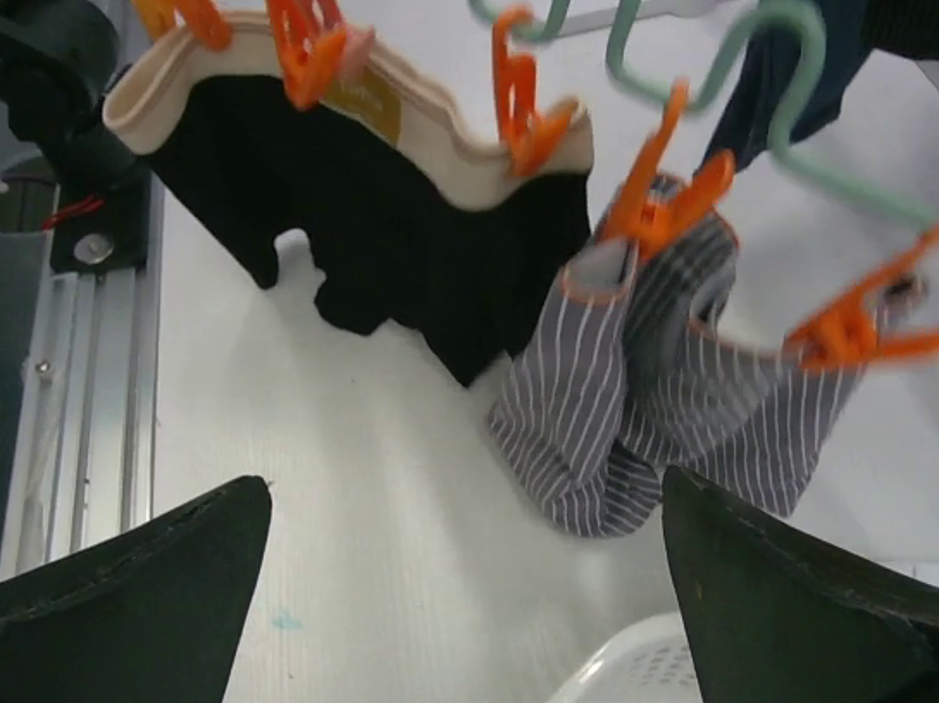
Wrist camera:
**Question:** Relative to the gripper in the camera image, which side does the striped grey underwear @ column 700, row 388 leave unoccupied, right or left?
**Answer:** Left.

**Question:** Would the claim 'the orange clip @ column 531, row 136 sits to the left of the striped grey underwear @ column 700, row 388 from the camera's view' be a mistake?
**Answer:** No.

